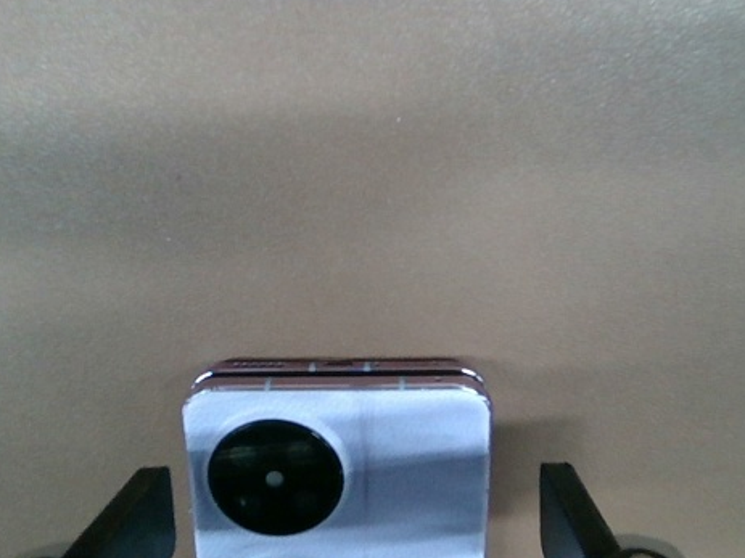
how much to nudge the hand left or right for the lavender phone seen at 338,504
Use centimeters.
left by 0.3cm
